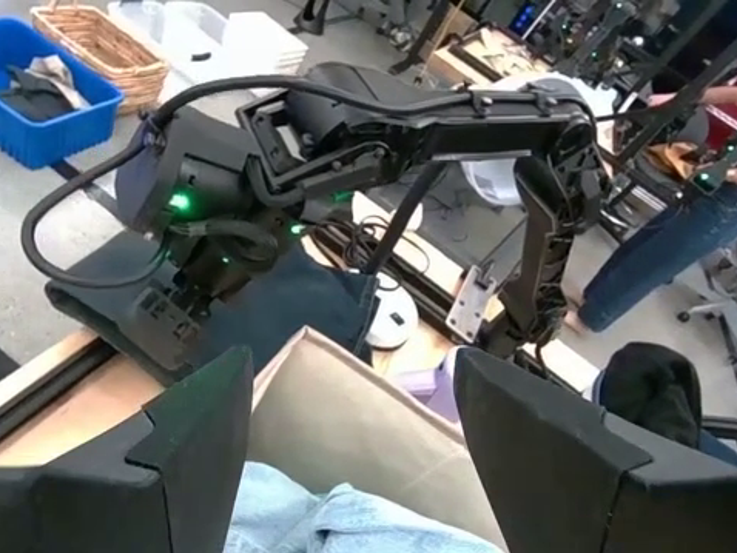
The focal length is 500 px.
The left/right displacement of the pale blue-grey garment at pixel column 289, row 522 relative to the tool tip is 2.3 cm to the left.
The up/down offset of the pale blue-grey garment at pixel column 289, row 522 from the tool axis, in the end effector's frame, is 19.6 cm down.
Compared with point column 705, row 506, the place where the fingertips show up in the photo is higher.
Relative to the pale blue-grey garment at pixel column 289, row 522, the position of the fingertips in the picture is higher.
